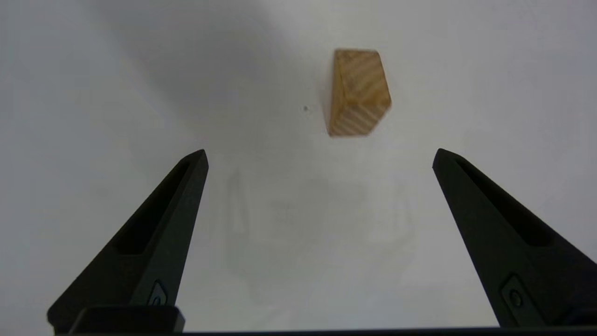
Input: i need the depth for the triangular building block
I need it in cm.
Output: 15.8cm
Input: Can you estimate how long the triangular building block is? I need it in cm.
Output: 4.8cm
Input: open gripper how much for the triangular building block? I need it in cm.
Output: 3.2cm
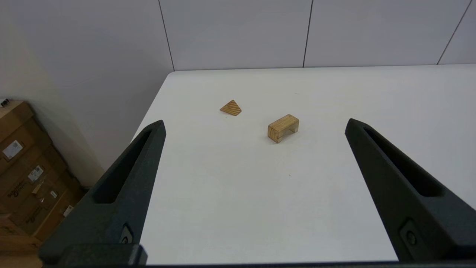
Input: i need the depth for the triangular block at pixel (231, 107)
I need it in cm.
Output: 57.1cm
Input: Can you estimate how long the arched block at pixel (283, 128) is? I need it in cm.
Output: 7.0cm
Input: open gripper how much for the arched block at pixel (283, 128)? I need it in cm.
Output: 3.8cm
